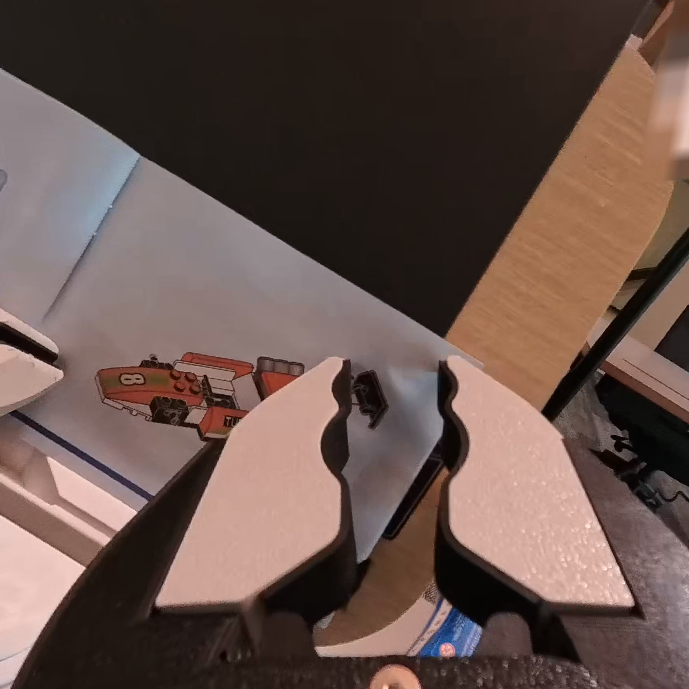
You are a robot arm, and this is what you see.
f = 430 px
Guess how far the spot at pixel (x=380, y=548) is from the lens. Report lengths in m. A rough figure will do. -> 0.14 m
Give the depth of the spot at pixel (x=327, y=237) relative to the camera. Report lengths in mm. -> 147 mm
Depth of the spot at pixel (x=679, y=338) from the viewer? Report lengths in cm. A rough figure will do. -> 195 cm
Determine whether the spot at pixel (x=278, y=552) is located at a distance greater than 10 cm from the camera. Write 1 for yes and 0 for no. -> 0
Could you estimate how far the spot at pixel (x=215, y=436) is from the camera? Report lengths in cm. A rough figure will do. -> 15 cm
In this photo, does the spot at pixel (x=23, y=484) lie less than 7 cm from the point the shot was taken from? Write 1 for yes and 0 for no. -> 0
